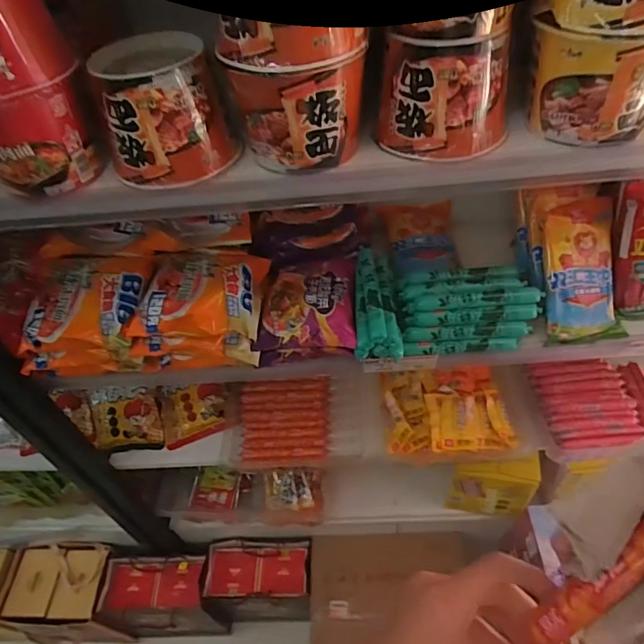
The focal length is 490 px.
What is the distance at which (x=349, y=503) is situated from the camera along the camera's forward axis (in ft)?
3.962

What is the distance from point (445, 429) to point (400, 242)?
13.41 inches

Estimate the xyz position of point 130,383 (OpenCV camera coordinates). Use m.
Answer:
(-0.388, 0.125, 0.996)

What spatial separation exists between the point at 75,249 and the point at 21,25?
0.363m

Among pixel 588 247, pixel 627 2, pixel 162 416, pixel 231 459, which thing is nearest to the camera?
pixel 627 2

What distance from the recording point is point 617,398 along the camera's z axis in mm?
848

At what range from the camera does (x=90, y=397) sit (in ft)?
3.283

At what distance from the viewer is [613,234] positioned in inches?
27.12

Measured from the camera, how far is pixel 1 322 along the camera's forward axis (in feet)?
2.418

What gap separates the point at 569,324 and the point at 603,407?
0.814 feet

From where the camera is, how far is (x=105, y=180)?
0.532 meters

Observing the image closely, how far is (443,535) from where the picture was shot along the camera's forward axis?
45.66 inches

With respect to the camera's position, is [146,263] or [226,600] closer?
[146,263]

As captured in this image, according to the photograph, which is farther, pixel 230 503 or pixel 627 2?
pixel 230 503

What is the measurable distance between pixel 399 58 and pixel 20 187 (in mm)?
395

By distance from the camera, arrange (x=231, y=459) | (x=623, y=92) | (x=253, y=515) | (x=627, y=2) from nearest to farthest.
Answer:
(x=627, y=2)
(x=623, y=92)
(x=231, y=459)
(x=253, y=515)

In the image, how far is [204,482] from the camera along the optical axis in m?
1.210

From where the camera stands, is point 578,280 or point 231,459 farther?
point 231,459

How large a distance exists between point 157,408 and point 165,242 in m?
0.407

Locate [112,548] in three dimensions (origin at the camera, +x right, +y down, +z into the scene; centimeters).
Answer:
(-55.1, 59.7, 129.1)

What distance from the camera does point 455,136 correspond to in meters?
0.487

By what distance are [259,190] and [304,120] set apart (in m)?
0.135

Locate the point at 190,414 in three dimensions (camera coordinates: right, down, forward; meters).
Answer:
(-0.264, 0.186, 0.987)
